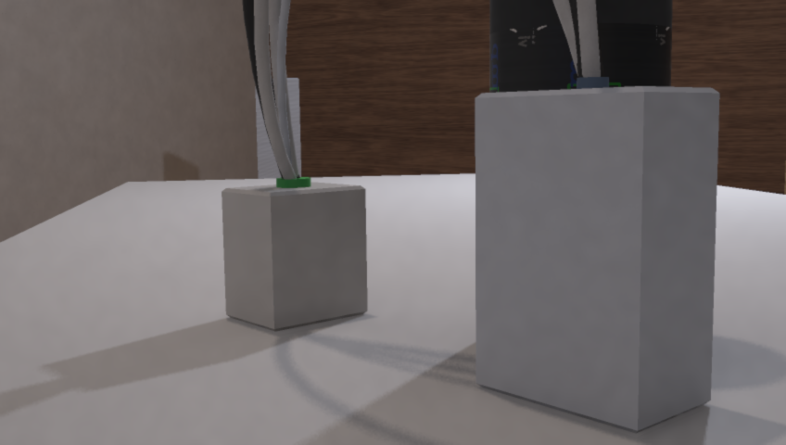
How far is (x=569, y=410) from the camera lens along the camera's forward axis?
338 millimetres

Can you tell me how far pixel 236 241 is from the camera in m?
0.499

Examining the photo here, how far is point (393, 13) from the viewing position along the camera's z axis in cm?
372.9

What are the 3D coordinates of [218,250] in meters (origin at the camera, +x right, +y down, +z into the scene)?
(-0.155, 0.025, 0.784)

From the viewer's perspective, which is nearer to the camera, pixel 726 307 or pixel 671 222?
pixel 671 222

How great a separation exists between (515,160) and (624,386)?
0.095m

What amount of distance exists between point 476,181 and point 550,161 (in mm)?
39

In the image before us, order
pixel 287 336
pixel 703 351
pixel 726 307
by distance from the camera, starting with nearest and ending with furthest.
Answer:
pixel 703 351 → pixel 287 336 → pixel 726 307

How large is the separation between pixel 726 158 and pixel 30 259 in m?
3.016

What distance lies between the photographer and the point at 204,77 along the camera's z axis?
3.588m

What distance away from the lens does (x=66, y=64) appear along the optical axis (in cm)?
285.1

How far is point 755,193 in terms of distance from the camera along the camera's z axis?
1282 millimetres

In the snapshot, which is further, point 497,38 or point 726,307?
point 726,307

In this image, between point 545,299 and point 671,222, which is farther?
point 545,299

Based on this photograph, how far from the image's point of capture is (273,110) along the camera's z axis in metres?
0.463

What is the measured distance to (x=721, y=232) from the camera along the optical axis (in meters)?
0.861

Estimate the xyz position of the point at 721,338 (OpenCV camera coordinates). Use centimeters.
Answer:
(16.8, 5.9, 45.1)

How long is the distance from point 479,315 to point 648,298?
79mm

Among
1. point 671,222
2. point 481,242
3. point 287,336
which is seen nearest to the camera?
point 671,222

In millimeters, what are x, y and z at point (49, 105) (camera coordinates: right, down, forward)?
(-1085, -371, 2787)

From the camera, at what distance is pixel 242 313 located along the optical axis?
50.1cm

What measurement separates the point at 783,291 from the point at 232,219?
353mm

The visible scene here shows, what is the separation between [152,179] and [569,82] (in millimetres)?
3052
